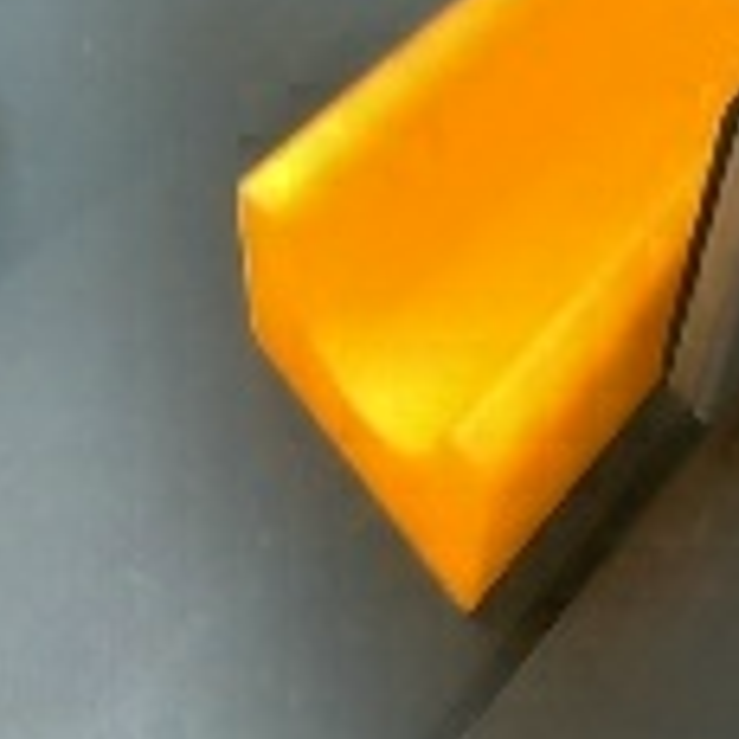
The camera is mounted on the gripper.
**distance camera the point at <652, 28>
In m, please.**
It's roughly 0.164m from the lens.

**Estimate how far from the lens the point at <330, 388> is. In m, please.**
That's 0.142m.

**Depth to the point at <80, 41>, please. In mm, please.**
Maybe 186mm.

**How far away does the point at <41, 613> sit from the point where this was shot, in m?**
About 0.141m.

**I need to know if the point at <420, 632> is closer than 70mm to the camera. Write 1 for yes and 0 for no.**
0

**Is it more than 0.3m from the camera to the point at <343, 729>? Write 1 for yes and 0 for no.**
0

